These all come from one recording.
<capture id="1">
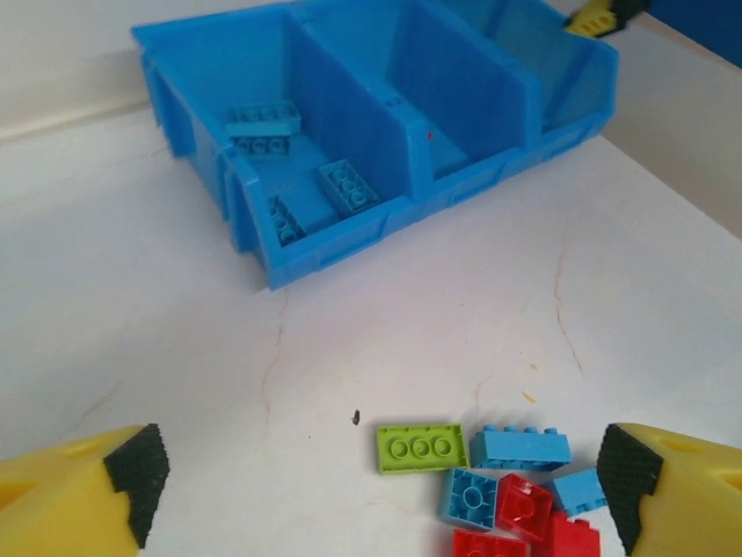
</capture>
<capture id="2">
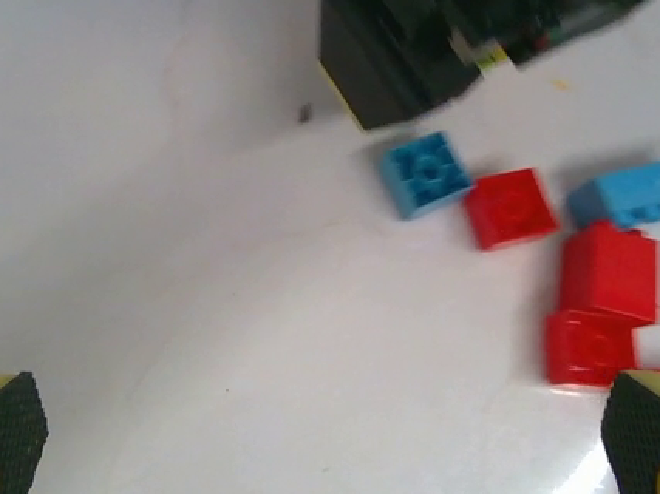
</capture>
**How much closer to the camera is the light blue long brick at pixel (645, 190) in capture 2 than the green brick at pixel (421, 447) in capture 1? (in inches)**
1.7 in

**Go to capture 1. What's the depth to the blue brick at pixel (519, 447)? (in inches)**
12.4 in

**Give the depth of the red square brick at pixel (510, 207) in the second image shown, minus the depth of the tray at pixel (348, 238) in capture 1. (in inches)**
-3.6 in

